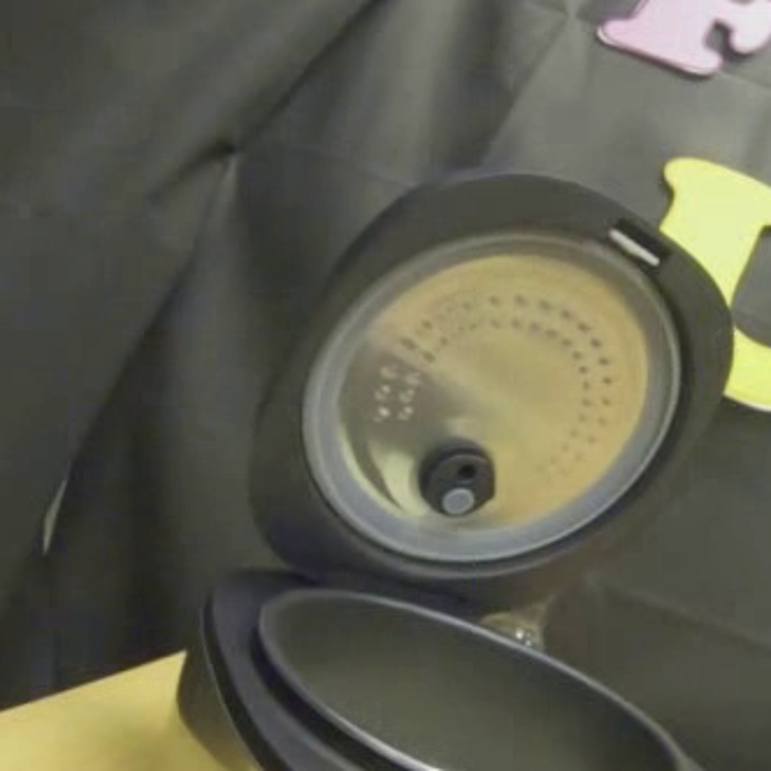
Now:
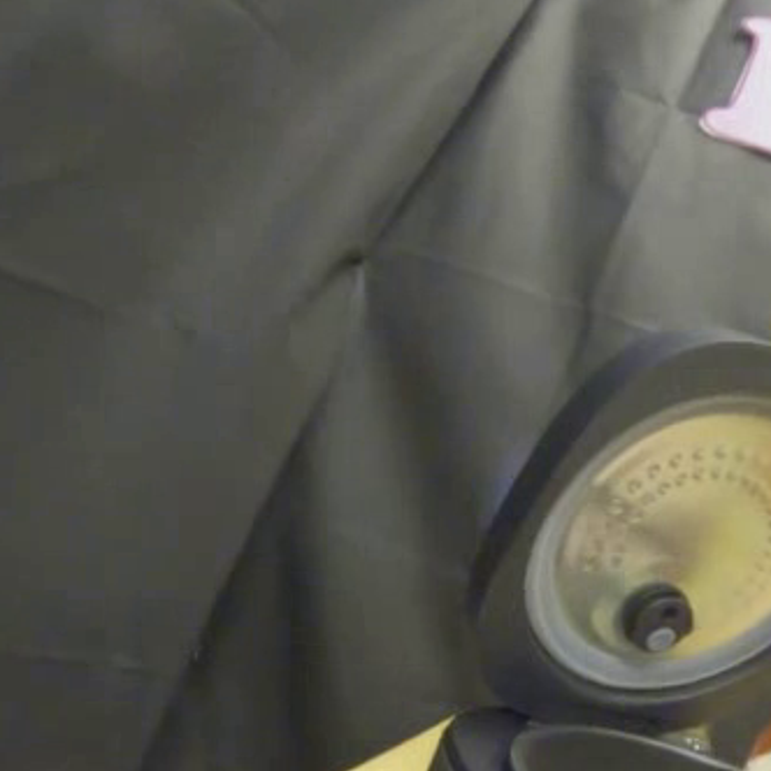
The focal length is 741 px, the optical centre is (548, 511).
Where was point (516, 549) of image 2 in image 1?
[290, 385]
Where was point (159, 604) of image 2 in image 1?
[4, 492]
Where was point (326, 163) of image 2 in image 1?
[207, 55]
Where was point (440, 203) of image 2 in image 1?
[321, 98]
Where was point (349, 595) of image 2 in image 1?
[197, 487]
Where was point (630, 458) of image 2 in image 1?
[421, 295]
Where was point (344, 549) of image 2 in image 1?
[194, 439]
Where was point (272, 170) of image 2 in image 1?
[151, 59]
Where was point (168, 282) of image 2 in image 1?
[33, 165]
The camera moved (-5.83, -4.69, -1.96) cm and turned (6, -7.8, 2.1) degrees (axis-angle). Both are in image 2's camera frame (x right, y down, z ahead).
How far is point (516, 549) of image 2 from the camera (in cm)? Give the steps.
Match in image 1: (290, 385)
Lens distortion: too large to triangulate
Depth by eye ≈ 35.5 cm
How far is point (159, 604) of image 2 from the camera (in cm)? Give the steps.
Match in image 1: (4, 492)
Lens distortion: too large to triangulate
Depth by eye ≈ 69.7 cm
